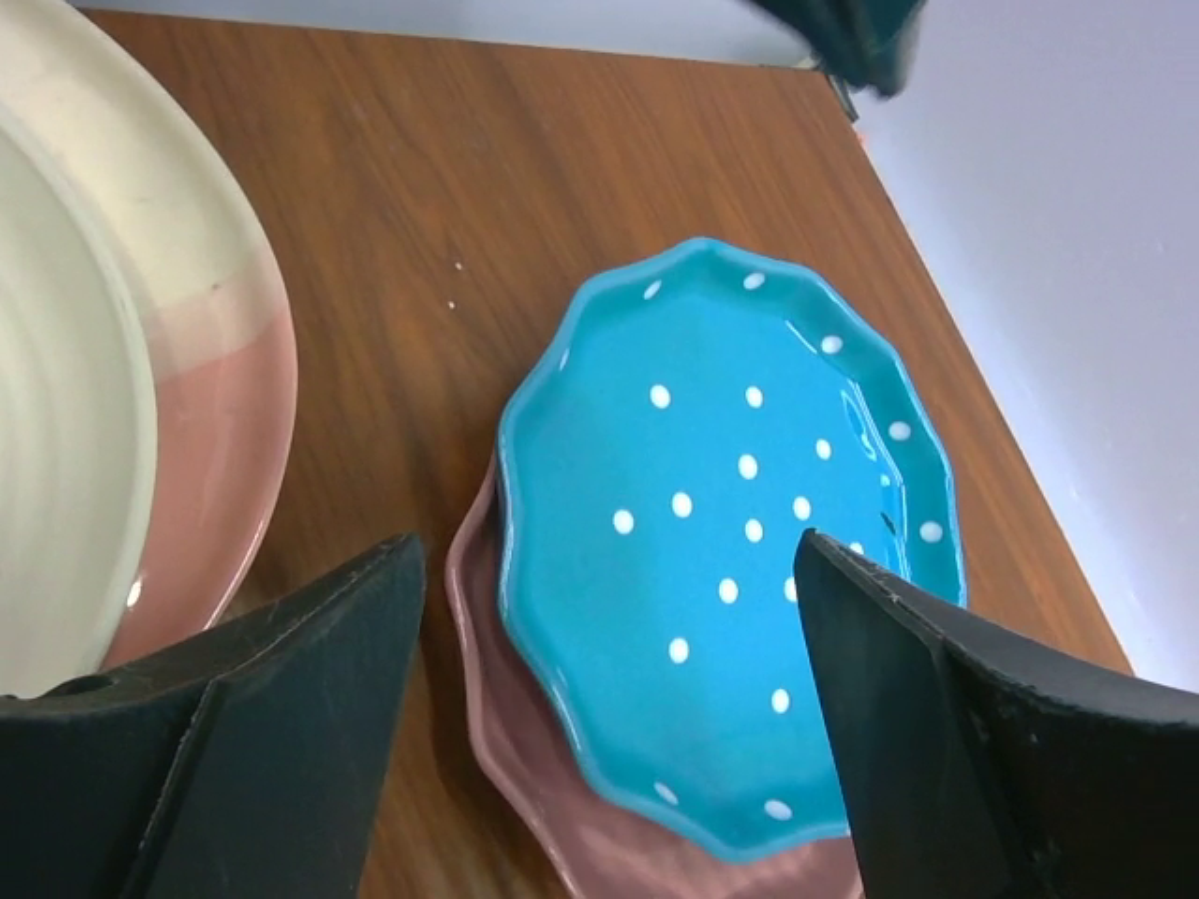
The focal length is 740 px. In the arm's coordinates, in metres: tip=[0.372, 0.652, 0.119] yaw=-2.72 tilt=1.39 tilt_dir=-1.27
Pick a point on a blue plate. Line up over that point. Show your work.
Blue plate: at (709, 411)
Spot straight below the gripper: (501, 606)
Offset right in the image ≈ 0.069 m
Offset up in the image ≈ 0.078 m
Image right, in the arm's axes = (cos(yaw), sin(yaw)) = (cos(-2.72), sin(-2.72)) = (-0.912, -0.409)
Image up, in the arm's axes = (-sin(yaw), cos(yaw)) = (0.409, -0.912)
Move = offset right × image right + offset up × image up = 0.069 × (-0.912, -0.409) + 0.078 × (0.409, -0.912) = (-0.031, -0.099) m
Goal = tip + move = (0.372, 0.652) + (-0.031, -0.099) = (0.341, 0.553) m
Distance to move = √((-0.031)² + (-0.099)²) = 0.104 m
Lined up before moving (within 0.02 m)? 0.104 ≥ 0.02, so no
